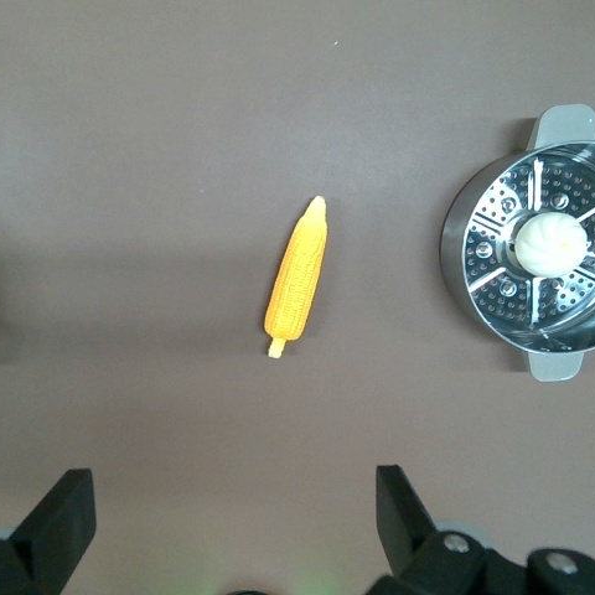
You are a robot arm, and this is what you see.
**How far forward is the yellow-orange corn, measured from the fingertips along where the gripper points? Give it in cm. Number only.**
43.2

**Aligning with the yellow-orange corn. Lateral correction? Vertical correction? Give it in cm.**
right 5.1; up 3.0

